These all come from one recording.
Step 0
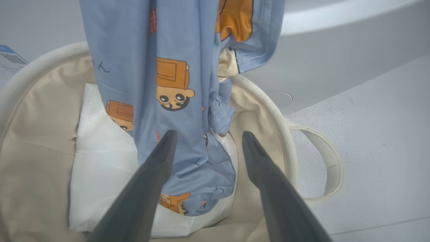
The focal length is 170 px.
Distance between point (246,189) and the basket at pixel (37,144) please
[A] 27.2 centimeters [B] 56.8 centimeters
[A] 27.2 centimeters

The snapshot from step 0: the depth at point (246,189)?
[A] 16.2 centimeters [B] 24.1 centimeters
[B] 24.1 centimeters

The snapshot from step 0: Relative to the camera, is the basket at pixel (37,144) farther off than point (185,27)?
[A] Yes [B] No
[A] Yes

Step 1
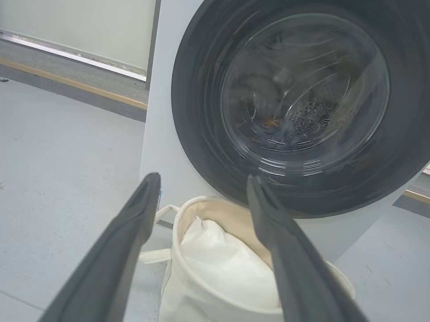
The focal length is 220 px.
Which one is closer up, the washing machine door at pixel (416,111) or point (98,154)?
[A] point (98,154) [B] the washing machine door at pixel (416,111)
[B] the washing machine door at pixel (416,111)

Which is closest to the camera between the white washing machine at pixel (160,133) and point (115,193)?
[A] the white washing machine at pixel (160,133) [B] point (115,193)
[A] the white washing machine at pixel (160,133)

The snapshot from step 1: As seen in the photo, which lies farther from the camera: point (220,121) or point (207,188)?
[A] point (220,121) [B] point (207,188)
[B] point (207,188)

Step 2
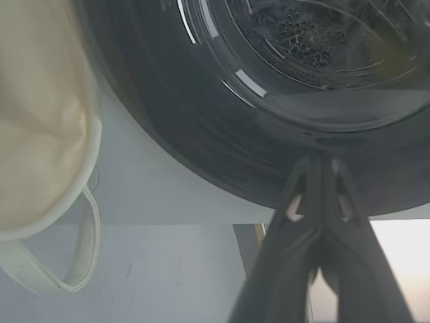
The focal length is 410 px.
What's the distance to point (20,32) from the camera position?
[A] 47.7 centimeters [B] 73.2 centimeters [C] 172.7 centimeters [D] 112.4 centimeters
[A] 47.7 centimeters

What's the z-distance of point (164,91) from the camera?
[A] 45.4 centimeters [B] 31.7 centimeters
[A] 45.4 centimeters

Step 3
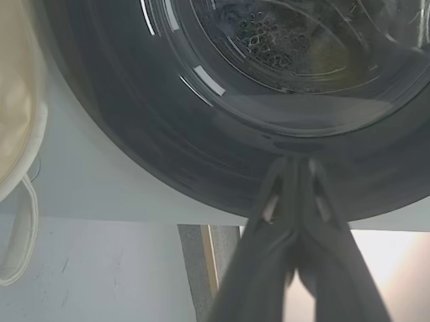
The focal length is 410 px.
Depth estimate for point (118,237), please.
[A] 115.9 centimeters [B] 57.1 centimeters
[A] 115.9 centimeters

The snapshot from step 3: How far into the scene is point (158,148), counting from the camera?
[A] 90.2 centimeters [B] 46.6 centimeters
[B] 46.6 centimeters

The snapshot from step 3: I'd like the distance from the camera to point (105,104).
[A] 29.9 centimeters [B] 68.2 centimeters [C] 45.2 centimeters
[C] 45.2 centimeters

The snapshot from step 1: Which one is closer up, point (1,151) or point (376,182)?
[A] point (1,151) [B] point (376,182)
[B] point (376,182)

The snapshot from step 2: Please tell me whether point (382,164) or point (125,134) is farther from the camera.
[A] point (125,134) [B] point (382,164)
[A] point (125,134)

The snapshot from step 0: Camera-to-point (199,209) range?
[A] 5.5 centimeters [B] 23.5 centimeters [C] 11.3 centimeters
[B] 23.5 centimeters

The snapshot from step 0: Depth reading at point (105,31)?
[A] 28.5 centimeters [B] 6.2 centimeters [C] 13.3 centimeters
[C] 13.3 centimeters

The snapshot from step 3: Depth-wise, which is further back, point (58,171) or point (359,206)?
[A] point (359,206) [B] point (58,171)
[B] point (58,171)

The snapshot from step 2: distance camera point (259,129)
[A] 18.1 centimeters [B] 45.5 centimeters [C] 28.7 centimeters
[B] 45.5 centimeters

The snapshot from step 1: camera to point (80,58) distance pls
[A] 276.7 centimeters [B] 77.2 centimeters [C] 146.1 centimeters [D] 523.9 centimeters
[C] 146.1 centimeters

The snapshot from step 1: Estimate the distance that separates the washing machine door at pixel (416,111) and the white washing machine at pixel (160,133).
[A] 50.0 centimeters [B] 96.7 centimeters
[A] 50.0 centimeters

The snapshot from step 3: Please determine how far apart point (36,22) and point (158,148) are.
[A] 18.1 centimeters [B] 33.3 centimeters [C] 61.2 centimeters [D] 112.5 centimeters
[A] 18.1 centimeters

